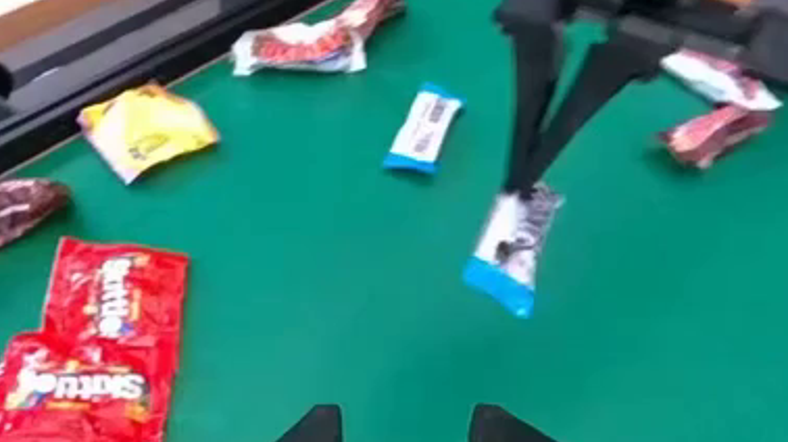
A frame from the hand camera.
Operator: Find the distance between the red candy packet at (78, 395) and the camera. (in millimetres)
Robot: The red candy packet at (78, 395) sits about 318 millimetres away.
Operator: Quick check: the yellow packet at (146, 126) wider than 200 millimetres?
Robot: no
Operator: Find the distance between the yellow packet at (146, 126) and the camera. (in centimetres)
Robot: About 43.6 centimetres from the camera.
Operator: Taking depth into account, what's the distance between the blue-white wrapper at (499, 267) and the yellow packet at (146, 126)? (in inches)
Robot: I get 10.3 inches.
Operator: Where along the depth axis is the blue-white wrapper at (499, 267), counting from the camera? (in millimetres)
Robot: It's roughly 287 millimetres from the lens.
